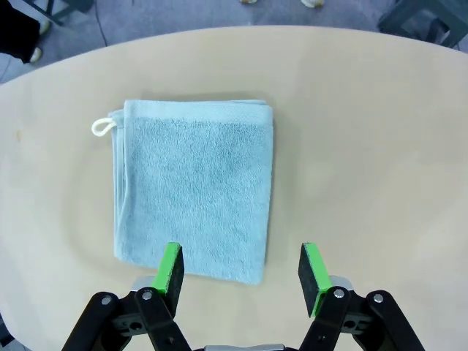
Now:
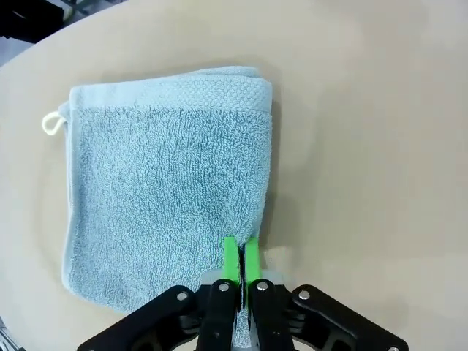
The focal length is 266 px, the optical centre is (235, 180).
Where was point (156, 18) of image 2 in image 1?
[187, 56]
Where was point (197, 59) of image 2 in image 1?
[220, 89]
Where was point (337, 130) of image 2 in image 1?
[310, 136]
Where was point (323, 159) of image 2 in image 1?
[302, 153]
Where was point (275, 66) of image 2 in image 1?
[272, 97]
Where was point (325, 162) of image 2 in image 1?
[304, 155]
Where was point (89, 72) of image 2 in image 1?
[128, 90]
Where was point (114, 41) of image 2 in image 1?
[151, 69]
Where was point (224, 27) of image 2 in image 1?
[238, 69]
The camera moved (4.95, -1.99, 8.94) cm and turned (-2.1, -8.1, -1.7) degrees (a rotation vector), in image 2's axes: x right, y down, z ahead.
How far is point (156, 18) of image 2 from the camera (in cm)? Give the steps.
Same point in image 1: (187, 56)
Lens distortion: too large to triangulate
Estimated depth ~ 16.8 cm
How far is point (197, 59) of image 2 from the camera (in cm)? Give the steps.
Same point in image 1: (220, 89)
Lens distortion: too large to triangulate
Estimated depth ~ 16.2 cm
